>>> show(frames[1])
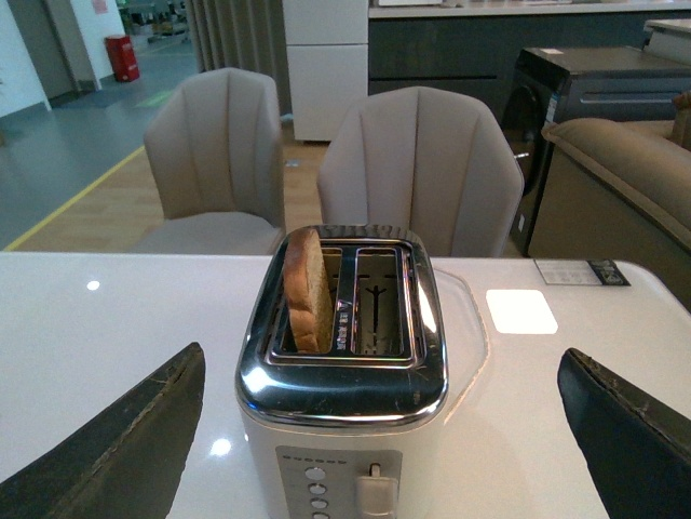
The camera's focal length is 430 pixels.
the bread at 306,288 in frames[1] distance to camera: 33 centimetres
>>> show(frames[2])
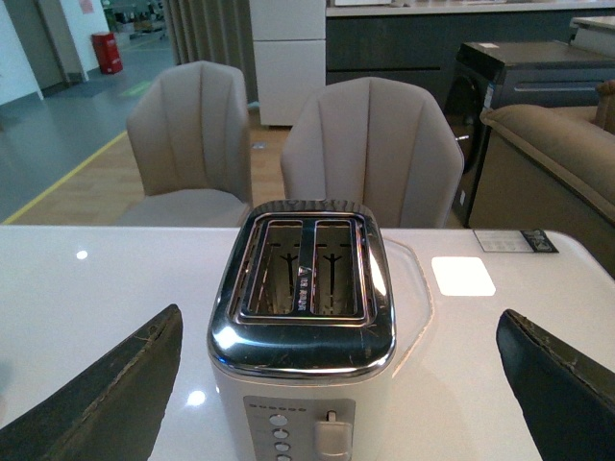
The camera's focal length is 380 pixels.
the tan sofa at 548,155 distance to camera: 129 centimetres
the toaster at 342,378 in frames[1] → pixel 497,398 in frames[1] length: 29 centimetres
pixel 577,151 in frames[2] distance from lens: 118 centimetres
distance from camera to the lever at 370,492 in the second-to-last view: 30 centimetres
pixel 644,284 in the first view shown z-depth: 69 centimetres
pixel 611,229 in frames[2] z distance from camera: 105 centimetres
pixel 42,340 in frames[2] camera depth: 54 centimetres
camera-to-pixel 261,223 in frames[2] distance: 43 centimetres
